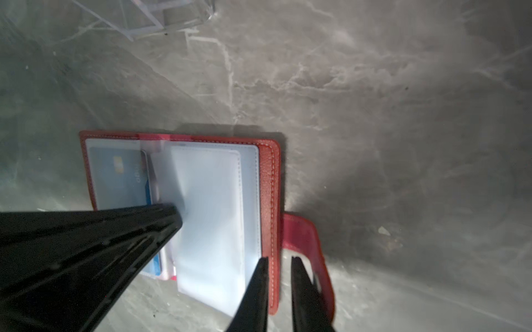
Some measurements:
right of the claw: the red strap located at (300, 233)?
Yes

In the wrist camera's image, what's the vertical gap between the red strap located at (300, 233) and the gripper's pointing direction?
Up by 4 millimetres

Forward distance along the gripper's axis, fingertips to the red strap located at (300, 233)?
16 millimetres

